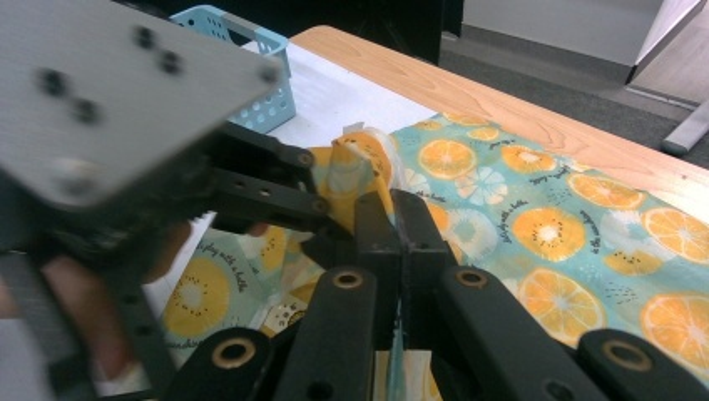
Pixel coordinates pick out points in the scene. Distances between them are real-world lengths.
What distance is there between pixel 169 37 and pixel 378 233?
72 mm

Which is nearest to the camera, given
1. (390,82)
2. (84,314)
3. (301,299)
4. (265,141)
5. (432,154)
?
(84,314)

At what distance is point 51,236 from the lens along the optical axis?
0.083 meters

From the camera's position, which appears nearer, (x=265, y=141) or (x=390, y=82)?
(x=265, y=141)

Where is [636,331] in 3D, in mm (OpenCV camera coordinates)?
(167, 78, 213)

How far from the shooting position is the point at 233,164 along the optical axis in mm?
150

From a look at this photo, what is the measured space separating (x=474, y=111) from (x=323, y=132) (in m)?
0.171

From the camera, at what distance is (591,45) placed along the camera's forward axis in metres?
1.371

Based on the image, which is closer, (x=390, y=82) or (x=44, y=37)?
(x=44, y=37)

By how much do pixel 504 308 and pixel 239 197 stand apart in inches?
3.27

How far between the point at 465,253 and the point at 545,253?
0.180 feet

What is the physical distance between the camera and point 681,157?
108.9 cm

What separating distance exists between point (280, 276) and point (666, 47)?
75.54 inches

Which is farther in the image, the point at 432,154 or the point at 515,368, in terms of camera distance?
the point at 432,154

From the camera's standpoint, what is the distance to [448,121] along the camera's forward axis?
1.193 feet

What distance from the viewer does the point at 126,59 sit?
7.0 cm

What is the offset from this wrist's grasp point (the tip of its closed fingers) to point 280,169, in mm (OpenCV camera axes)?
(-40, -20, 43)

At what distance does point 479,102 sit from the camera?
0.418 metres

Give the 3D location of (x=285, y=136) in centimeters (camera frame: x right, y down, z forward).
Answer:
(-7.4, -6.9, 39.4)

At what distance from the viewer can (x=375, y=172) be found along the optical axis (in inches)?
5.35

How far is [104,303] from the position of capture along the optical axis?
0.278 feet

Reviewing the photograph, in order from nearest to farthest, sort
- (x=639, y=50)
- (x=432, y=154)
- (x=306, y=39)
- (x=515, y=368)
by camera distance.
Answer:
(x=515, y=368)
(x=432, y=154)
(x=306, y=39)
(x=639, y=50)

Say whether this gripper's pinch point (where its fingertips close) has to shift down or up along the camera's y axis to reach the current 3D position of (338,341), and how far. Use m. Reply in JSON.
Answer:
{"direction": "down", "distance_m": 0.020}

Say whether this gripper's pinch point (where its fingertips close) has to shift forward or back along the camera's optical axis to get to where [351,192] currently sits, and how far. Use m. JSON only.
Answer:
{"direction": "forward", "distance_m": 0.031}

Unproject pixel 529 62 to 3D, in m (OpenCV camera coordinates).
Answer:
(0.747, -0.586, 1.540)

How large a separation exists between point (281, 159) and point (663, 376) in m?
0.131

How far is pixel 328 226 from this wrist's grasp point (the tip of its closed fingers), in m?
0.041
